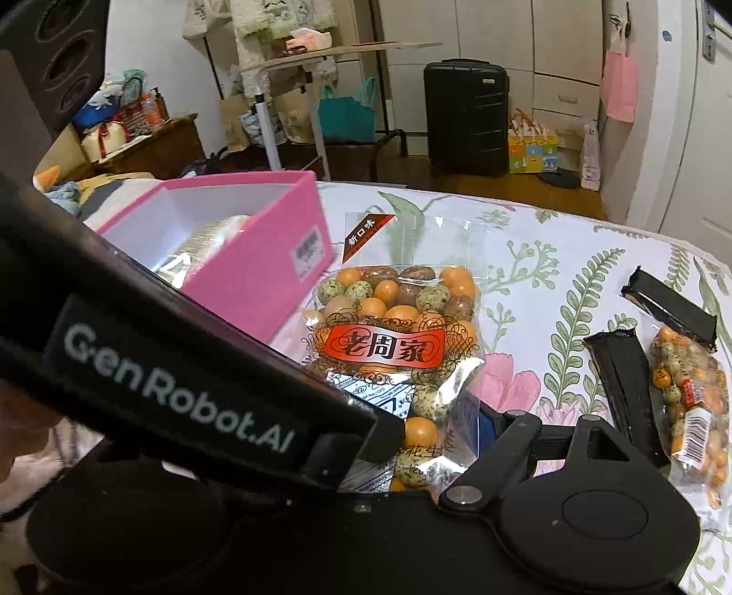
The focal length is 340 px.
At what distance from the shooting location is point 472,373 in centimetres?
13.0

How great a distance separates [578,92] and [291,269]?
1.673 m

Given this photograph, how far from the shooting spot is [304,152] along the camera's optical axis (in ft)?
5.245

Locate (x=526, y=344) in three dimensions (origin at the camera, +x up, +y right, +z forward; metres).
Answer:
(-0.039, 0.139, 0.272)

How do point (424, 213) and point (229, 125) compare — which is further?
point (229, 125)

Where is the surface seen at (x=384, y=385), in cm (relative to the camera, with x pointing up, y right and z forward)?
(-3.5, 0.7, 13.4)

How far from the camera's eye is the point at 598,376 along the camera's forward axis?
233 millimetres

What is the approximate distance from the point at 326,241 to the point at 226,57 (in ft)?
6.180

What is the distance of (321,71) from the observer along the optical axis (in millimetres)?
1459

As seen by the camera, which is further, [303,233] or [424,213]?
[424,213]

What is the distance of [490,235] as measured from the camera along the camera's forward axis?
397mm

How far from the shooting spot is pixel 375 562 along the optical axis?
4.0 cm

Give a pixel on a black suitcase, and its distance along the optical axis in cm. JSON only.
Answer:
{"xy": [465, 115], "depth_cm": 129.5}

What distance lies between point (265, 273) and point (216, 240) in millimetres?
84

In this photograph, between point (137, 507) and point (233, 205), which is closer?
point (137, 507)

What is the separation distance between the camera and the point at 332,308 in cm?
17.2

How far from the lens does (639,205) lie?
891mm

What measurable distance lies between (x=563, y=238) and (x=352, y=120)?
4.270 ft
